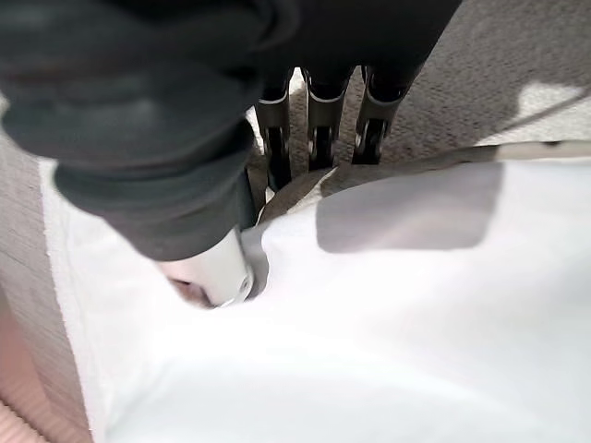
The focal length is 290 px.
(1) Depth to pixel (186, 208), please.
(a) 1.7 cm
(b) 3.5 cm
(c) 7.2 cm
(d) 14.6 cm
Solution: (c)
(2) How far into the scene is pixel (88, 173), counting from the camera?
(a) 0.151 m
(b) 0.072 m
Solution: (b)
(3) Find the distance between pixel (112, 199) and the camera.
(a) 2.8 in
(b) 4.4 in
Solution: (a)
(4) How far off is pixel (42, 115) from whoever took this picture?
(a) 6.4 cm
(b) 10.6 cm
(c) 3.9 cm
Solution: (a)
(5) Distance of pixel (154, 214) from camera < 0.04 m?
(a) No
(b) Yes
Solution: (a)
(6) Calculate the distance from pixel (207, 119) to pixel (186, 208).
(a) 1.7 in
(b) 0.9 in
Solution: (b)
